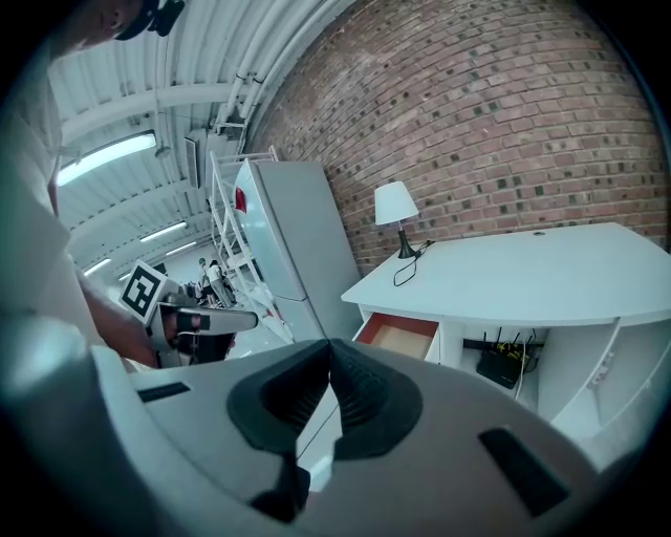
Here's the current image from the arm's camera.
<question>When you look at this photo, can you tell me which of the two, the surface at (311, 124) or the surface at (259, 294), is positioned farther away from the camera that took it? Reply in plain English.</question>
<answer>The surface at (259, 294), it's more distant.</answer>
<question>the surface at (317, 391) further from lens than the surface at (249, 164)</question>
<answer>No</answer>
<question>Depth of the surface at (265, 321) from the viewer? I need it in metres. Reply in plain English.</question>
<answer>It's 1.972m away.</answer>
